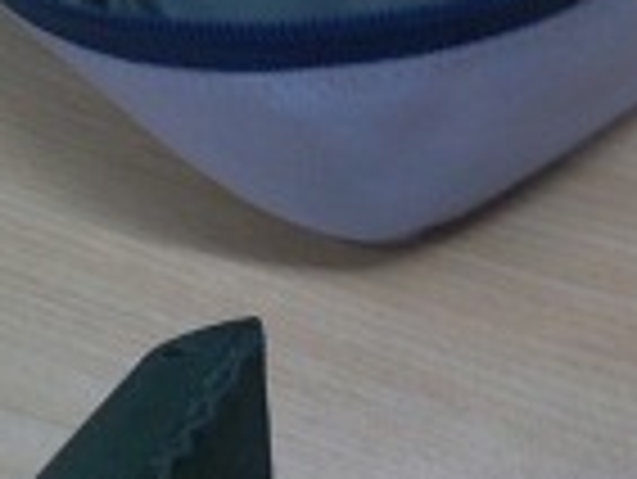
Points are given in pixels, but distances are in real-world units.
Can you estimate how far the spot at x=300, y=142 is from the spot at x=621, y=92? Reply in plain English.
=> The distance is about 6.1 cm.
whether the spot at x=598, y=146 is farther from the viewer than the spot at x=386, y=133
Answer yes or no.
=> Yes.
Estimate, in the real 3D scene, the distance from the spot at x=607, y=291 to the spot at x=359, y=155. Reply in plain English.
=> About 4.9 cm apart.
Checking: how far is the spot at x=621, y=92 from my camera right now? Reply in plain English.
=> 17.8 cm from the camera.
What's the camera's distance to the spot at x=359, y=155? Reply in plain English.
=> About 16.5 cm from the camera.
Where along the depth axis is the spot at x=33, y=305, counting from the camera? Reply in plain English.
=> I'd say 19.0 cm.
Tell me how far into the scene the spot at x=300, y=142 sits, measured from the camera. Reply in plain English.
=> The spot at x=300, y=142 sits about 16.5 cm away.
